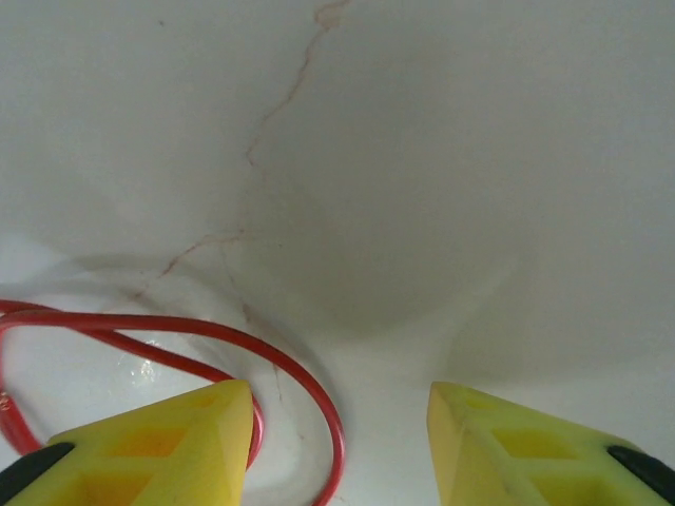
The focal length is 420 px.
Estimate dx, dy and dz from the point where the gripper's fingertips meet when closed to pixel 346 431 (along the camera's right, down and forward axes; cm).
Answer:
(0.1, 1.3, 1.3)

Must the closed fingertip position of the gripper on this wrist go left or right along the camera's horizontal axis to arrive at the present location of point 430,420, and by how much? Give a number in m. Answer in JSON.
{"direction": "right", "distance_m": 0.020}

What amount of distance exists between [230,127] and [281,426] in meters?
0.075

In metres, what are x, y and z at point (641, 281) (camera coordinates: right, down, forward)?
(0.065, 0.006, 0.087)

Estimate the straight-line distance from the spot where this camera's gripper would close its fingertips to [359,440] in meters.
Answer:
0.021

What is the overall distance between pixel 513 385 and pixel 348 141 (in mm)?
69

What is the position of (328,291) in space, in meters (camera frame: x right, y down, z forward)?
(-0.002, 0.008, 0.091)

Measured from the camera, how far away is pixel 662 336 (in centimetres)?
9.1

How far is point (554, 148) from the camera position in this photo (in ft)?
0.253

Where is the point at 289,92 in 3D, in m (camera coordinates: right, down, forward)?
(-0.008, -0.030, 0.076)

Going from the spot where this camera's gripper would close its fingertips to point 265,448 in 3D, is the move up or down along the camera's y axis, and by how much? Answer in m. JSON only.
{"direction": "down", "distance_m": 0.019}

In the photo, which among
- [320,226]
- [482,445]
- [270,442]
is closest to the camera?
[482,445]

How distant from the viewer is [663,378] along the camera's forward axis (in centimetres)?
9.6

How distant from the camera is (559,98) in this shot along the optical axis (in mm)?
74

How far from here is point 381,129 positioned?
0.078m

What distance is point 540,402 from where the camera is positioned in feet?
0.328

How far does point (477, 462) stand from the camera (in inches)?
2.52

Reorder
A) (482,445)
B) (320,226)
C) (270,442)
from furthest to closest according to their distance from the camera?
(270,442) > (320,226) > (482,445)

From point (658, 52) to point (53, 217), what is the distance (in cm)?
12.0

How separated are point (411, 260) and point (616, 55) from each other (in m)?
0.051

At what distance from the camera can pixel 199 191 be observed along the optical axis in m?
0.084

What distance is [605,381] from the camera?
0.317ft

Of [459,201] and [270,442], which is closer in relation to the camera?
[459,201]

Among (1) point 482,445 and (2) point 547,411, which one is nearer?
(1) point 482,445

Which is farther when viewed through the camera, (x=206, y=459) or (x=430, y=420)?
(x=430, y=420)

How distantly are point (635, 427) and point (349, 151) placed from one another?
0.098 m
